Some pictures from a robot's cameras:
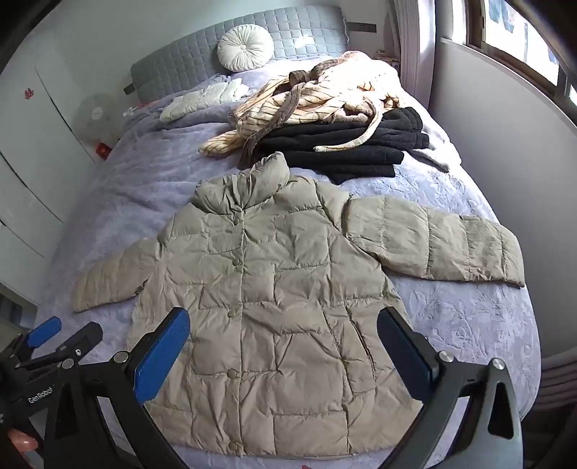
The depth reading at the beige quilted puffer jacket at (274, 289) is 39.3 cm.
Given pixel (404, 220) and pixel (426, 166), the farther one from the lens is pixel (426, 166).
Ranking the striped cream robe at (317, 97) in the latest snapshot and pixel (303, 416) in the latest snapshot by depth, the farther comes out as the striped cream robe at (317, 97) in the latest snapshot.
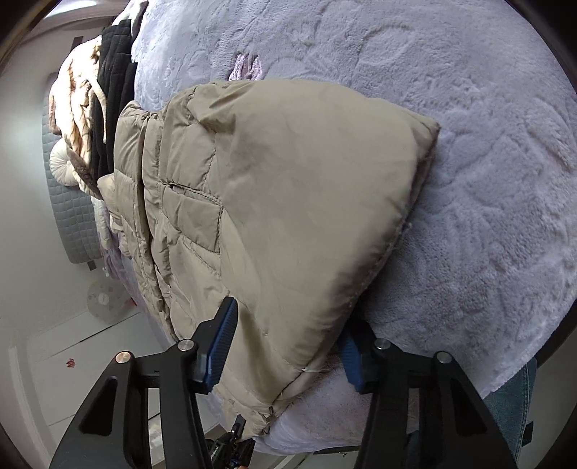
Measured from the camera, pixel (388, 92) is 6.3 cm away.
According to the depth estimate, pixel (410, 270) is 7.0 cm from the camera.
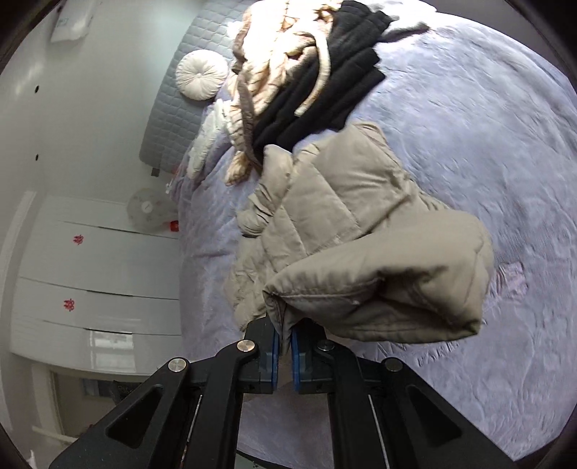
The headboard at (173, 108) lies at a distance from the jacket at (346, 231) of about 158.5 cm.
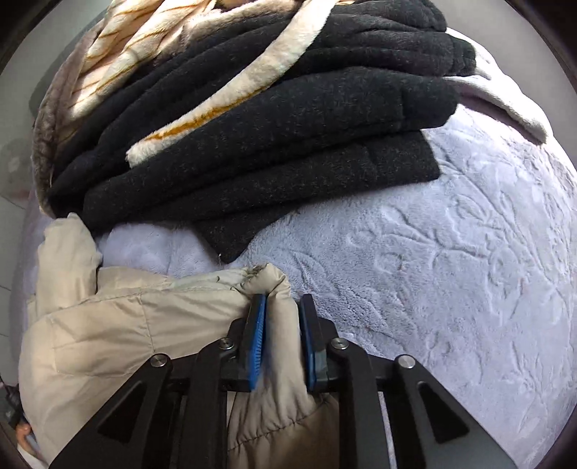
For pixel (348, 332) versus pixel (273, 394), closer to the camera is pixel (273, 394).
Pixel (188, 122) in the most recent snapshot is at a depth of 9.4 cm.
